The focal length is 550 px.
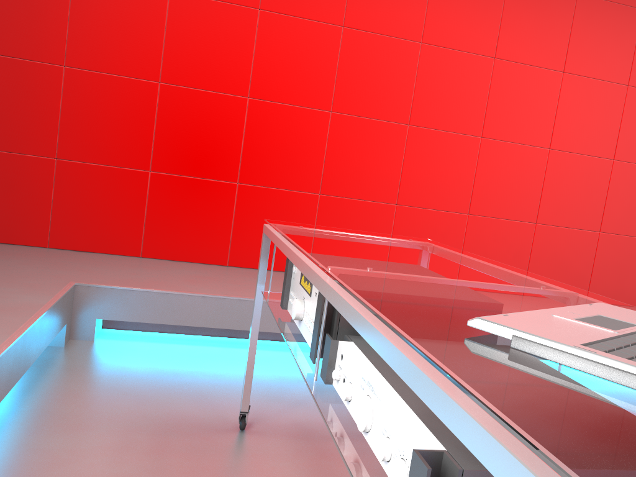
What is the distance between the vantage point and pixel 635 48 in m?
3.68

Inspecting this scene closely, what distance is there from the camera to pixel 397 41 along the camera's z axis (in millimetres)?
3339

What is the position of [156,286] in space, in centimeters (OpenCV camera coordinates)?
(-74, 22, 253)

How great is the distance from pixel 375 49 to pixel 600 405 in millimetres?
3165

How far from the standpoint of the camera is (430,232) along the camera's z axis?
11.6ft

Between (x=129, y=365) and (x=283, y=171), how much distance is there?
1526 mm

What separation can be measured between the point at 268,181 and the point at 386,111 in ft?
2.76

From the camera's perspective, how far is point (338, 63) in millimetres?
3284

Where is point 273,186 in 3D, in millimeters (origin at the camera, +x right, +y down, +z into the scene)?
(-266, -314, 3296)

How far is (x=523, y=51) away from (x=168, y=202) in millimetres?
2410

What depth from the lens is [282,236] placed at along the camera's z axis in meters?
1.41

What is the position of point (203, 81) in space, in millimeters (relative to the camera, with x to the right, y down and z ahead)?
(-652, -893, 3135)

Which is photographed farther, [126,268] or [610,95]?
[610,95]

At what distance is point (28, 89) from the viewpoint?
295cm

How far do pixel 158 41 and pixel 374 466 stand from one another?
290 centimetres

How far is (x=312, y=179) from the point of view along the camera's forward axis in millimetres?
3340

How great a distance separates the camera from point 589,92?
12.0ft

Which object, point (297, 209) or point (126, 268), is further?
point (297, 209)

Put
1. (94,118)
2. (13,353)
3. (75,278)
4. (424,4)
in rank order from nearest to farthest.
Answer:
(13,353)
(75,278)
(94,118)
(424,4)

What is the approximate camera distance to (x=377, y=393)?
716 millimetres

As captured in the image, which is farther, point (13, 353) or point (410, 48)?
point (410, 48)

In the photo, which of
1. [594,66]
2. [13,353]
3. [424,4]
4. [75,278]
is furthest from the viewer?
[594,66]

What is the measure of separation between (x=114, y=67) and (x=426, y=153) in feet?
6.22
